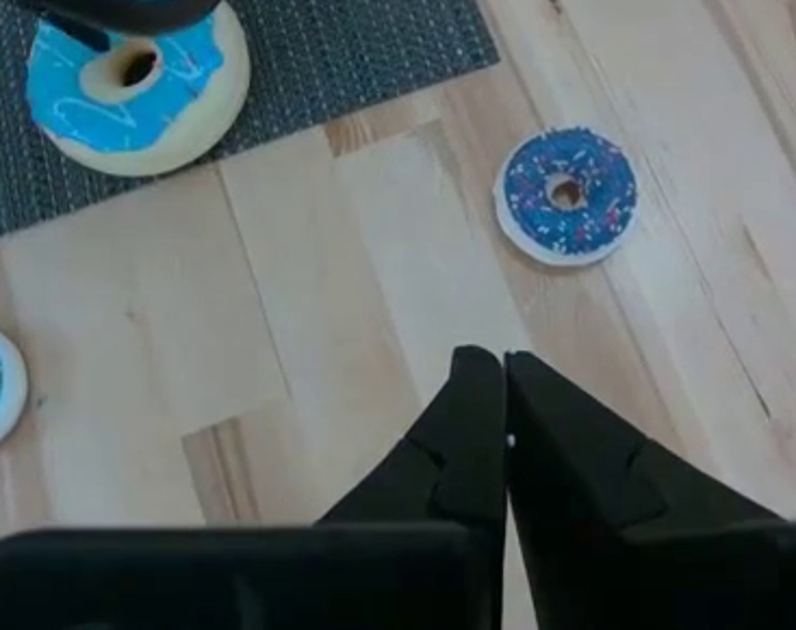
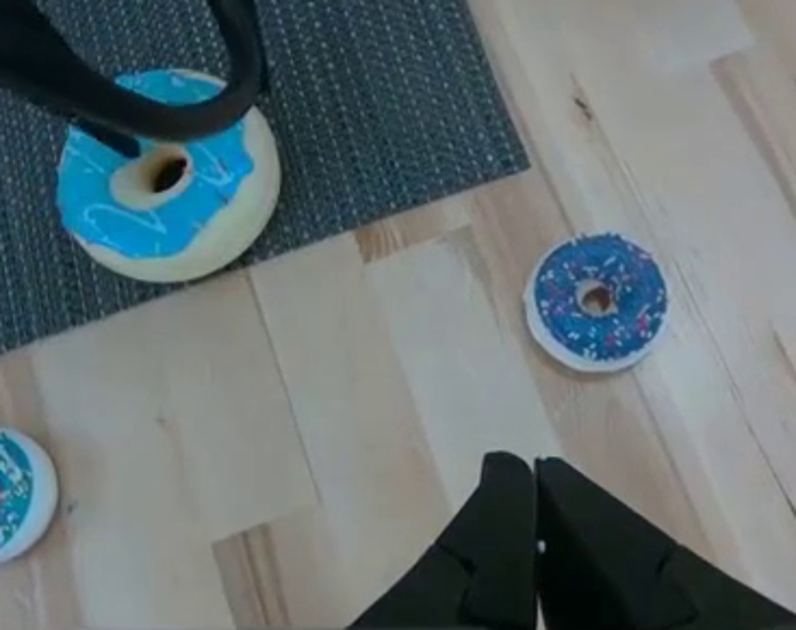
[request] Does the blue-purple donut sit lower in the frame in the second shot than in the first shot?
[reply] yes
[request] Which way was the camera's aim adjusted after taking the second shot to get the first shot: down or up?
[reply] down
